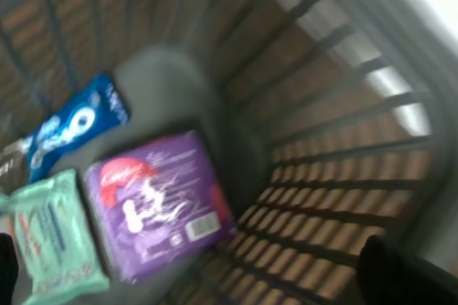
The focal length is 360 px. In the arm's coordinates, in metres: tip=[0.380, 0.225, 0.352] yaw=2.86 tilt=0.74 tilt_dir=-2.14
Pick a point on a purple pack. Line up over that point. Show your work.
Purple pack: at (156, 198)
Spot straight below the gripper: (113, 226)
Offset right in the picture ≈ 0.041 m
Offset up in the picture ≈ 0.027 m
Picture right, in the arm's axes = (cos(yaw), sin(yaw)) = (cos(2.86), sin(2.86)) = (-0.961, 0.278)
Picture up, in the arm's axes = (-sin(yaw), cos(yaw)) = (-0.278, -0.961)
Move = offset right × picture right + offset up × picture up = 0.041 × (-0.961, 0.278) + 0.027 × (-0.278, -0.961) = (-0.047, -0.015) m
New position = tip + move = (0.380, 0.225) + (-0.047, -0.015) = (0.333, 0.210) m
Length of the move = √((-0.047)² + (-0.015)²) = 0.049 m
Lined up before the move (within 0.02 m)? 0.049 ≥ 0.02, so no
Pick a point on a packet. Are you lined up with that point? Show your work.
Packet: at (92, 112)
Spot straight below the gripper: (113, 226)
Offset right in the picture ≈ -0.027 m
Offset up in the picture ≈ 0.119 m
Picture right, in the arm's axes = (cos(yaw), sin(yaw)) = (cos(2.86), sin(2.86)) = (-0.961, 0.278)
Picture up, in the arm's axes = (-sin(yaw), cos(yaw)) = (-0.278, -0.961)
Move = offset right × picture right + offset up × picture up = -0.027 × (-0.961, 0.278) + 0.119 × (-0.278, -0.961) = (-0.007, -0.122) m
New position = tip + move = (0.380, 0.225) + (-0.007, -0.122) = (0.373, 0.103) m
Length of the move = √((-0.007)² + (-0.122)²) = 0.122 m
Lined up (within 0.02 m)? 0.122 ≥ 0.02, so no
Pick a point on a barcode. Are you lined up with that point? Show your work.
Barcode: at (200, 227)
Spot straight below the gripper: (113, 226)
Offset right in the picture ≈ 0.089 m
Offset up in the picture ≈ 0.000 m
Picture right, in the arm's axes = (cos(yaw), sin(yaw)) = (cos(2.86), sin(2.86)) = (-0.961, 0.278)
Picture up, in the arm's axes = (-sin(yaw), cos(yaw)) = (-0.278, -0.961)
Move = offset right × picture right + offset up × picture up = 0.089 × (-0.961, 0.278) + 0.000 × (-0.278, -0.961) = (-0.086, 0.025) m
New position = tip + move = (0.380, 0.225) + (-0.086, 0.025) = (0.294, 0.250) m
Length of the move = √((-0.086)² + 0.025²) = 0.090 m
Lined up (within 0.02 m)? 0.090 ≥ 0.02, so no
